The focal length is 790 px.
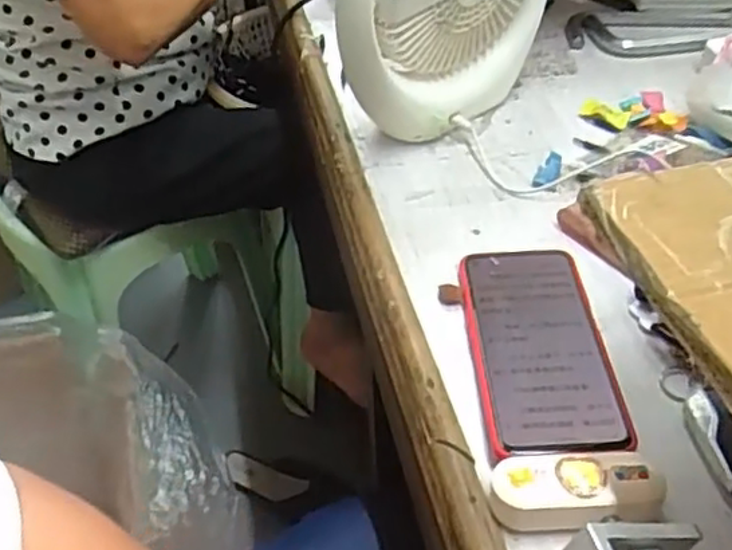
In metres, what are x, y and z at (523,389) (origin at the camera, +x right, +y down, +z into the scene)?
(0.090, 0.065, 0.457)

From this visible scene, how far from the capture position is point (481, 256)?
542mm

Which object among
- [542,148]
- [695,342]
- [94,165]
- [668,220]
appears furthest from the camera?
[94,165]

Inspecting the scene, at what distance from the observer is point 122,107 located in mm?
898

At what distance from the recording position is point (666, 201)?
38.3cm

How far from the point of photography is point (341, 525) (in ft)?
1.880

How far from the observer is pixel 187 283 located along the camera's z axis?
160.5 cm

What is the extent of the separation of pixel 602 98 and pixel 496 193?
155 mm

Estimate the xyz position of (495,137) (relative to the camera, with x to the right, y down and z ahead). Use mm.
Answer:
(108, -115, 658)

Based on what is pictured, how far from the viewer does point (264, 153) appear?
88.0 cm

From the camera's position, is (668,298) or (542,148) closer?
(668,298)

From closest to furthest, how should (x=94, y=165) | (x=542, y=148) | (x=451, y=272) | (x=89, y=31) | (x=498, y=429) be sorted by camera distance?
(x=498, y=429), (x=451, y=272), (x=542, y=148), (x=89, y=31), (x=94, y=165)

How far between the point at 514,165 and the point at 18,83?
57.6 centimetres

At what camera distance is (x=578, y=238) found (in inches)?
22.31

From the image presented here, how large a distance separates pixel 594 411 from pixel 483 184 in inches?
8.90

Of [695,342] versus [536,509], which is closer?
[695,342]

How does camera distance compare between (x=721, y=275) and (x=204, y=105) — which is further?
(x=204, y=105)

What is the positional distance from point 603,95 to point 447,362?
325mm

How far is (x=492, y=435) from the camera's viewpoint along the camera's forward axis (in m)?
0.439

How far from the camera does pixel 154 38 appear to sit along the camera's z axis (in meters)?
0.747

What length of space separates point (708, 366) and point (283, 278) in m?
0.886

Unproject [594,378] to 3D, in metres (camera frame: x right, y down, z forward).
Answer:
(0.130, 0.059, 0.456)

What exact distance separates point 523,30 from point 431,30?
0.116 m
